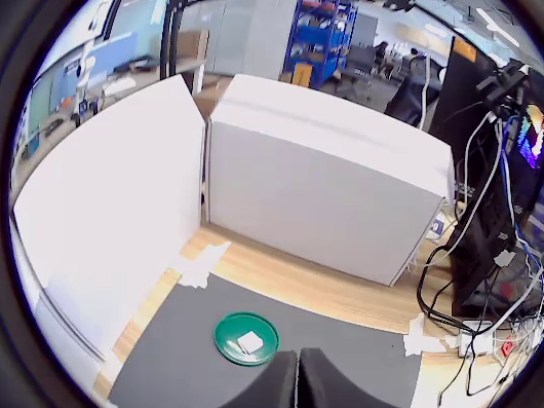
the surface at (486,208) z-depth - 37.3 cm
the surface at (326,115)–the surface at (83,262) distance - 36.3 cm
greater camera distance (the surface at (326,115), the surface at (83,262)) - The surface at (326,115)
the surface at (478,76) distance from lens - 38.2 cm
